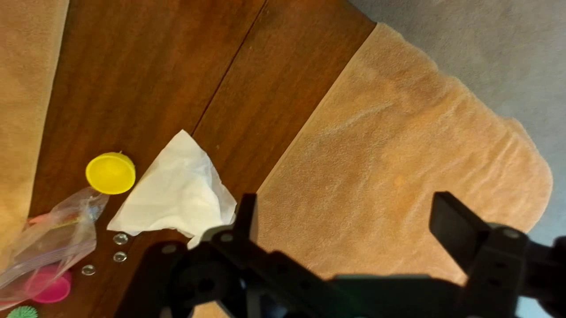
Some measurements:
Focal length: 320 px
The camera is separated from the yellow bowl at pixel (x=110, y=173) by 444 millimeters.
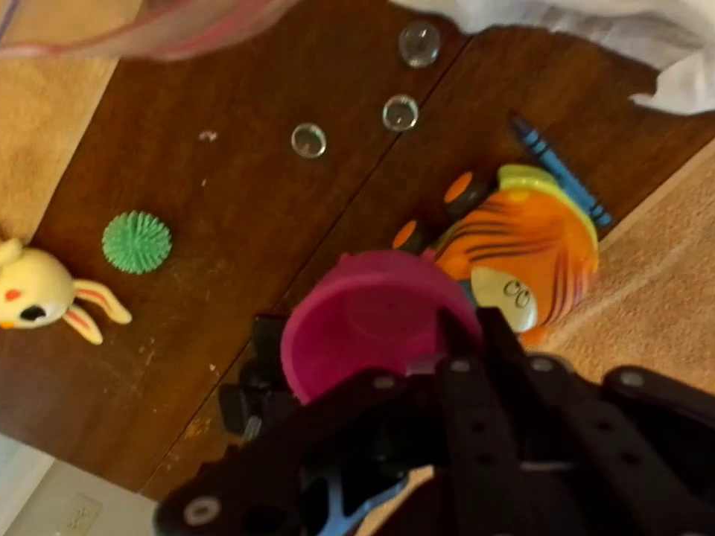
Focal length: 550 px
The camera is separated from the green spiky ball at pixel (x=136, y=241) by 343 millimeters.
